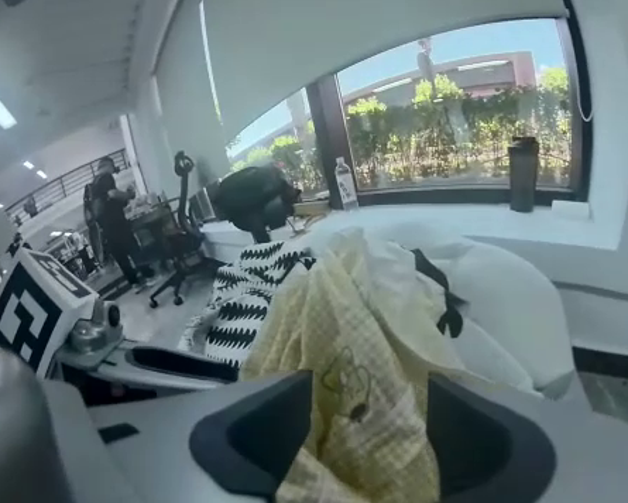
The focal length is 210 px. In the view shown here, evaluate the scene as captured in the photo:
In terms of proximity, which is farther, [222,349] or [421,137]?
[421,137]

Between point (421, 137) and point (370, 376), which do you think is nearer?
point (370, 376)

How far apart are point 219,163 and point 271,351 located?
1.692 meters

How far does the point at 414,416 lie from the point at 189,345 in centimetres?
47.2

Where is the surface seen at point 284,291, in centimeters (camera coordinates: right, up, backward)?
(-3.0, -4.0, -21.4)

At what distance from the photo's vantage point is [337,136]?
0.832m

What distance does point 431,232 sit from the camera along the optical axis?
36.1cm

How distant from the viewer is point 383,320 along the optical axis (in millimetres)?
150

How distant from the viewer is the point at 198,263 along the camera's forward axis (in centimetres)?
206.3

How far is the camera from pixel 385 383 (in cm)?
12.0

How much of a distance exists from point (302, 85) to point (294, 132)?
311mm

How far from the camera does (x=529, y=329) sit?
15.3 centimetres

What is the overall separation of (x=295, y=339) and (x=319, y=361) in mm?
31

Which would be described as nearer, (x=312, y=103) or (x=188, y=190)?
(x=312, y=103)

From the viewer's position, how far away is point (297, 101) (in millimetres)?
934

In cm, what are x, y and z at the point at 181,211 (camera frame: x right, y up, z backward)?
(-114.4, 34.8, -176.5)

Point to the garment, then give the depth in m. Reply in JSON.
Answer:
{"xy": [352, 372], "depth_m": 0.134}

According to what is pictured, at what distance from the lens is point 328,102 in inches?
30.91
